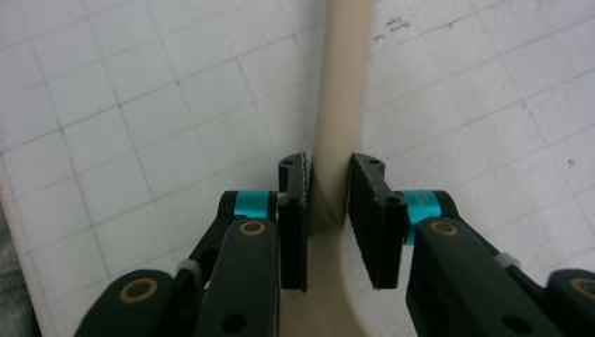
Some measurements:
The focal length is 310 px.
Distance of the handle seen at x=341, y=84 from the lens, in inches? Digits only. 3.9
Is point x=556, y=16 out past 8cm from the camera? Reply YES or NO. YES
